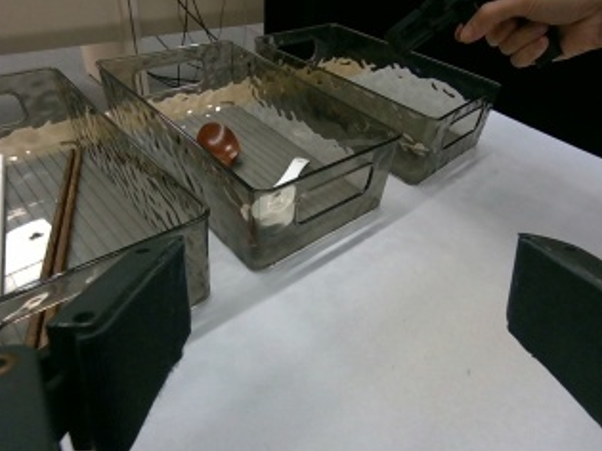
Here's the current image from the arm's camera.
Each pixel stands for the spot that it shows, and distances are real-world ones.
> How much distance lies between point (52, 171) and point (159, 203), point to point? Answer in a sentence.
The segment joining point (52, 171) and point (159, 203) has a length of 151 mm.
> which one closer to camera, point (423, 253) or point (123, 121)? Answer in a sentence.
Looking at point (423, 253) and point (123, 121), what sits nearer the lens is point (423, 253).
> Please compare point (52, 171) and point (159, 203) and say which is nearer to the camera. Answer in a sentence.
Between point (52, 171) and point (159, 203), the one more in the foreground is point (159, 203).
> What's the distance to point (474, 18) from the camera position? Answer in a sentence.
The range from the camera to point (474, 18) is 343 mm.
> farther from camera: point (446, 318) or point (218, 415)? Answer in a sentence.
For point (446, 318) versus point (218, 415), the deeper object is point (446, 318).
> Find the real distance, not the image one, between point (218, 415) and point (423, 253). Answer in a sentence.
The 3D distance between point (218, 415) and point (423, 253) comes to 208 mm.
